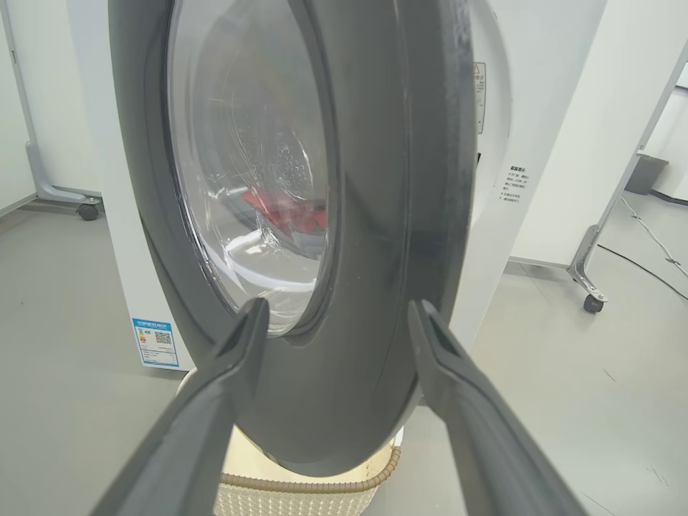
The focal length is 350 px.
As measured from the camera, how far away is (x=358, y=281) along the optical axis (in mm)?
129

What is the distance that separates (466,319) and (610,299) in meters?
0.87

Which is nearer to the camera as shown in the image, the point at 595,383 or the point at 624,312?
the point at 595,383

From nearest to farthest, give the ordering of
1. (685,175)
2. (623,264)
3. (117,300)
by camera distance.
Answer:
(117,300) < (623,264) < (685,175)

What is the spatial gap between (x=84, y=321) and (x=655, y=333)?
137.8 centimetres

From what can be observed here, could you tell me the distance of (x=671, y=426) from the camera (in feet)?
2.15

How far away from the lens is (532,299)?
0.98m

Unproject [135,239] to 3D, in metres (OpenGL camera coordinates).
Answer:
(-0.248, 0.022, -0.416)

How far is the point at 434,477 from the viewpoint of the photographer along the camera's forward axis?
50.3 cm

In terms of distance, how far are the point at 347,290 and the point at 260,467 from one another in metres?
0.44

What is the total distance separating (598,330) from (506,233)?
708 mm

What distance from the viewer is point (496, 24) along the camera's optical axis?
330mm

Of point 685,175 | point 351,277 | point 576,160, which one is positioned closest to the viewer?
point 351,277

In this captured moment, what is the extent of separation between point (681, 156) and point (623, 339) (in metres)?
2.26

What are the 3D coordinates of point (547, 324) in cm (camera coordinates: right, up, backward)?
(52.4, -17.1, -88.2)

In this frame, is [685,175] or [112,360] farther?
[685,175]

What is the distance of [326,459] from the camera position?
165 millimetres

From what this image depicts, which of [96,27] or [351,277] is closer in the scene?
[351,277]

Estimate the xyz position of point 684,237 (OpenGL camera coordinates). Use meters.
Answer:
(1.743, 0.107, -1.717)

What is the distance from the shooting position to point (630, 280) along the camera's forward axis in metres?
1.21

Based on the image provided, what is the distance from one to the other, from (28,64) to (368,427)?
1.11 meters

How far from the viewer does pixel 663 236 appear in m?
1.68

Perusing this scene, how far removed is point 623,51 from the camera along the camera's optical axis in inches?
29.10
